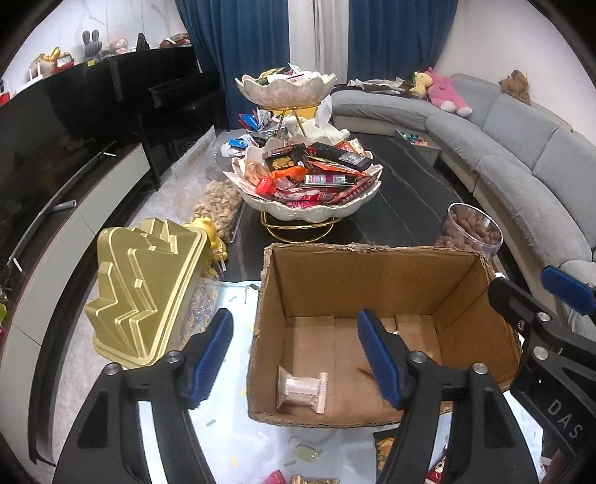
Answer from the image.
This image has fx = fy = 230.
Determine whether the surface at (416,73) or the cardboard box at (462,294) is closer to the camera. the cardboard box at (462,294)
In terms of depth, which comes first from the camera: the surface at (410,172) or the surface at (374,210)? the surface at (374,210)
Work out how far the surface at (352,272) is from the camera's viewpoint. 22.1 centimeters
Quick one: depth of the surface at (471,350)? 18.7 centimeters
